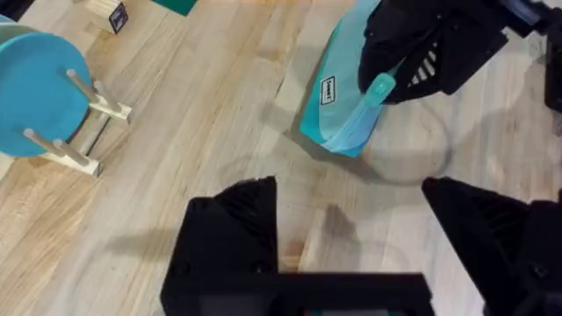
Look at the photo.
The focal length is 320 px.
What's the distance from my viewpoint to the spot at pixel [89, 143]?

It's roughly 0.343m from the lens.

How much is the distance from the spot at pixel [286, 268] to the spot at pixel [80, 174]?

That's roughly 0.241m.

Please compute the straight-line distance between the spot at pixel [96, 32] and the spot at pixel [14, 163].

0.177m

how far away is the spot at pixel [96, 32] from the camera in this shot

0.389m.

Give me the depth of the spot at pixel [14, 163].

Around 0.330m.

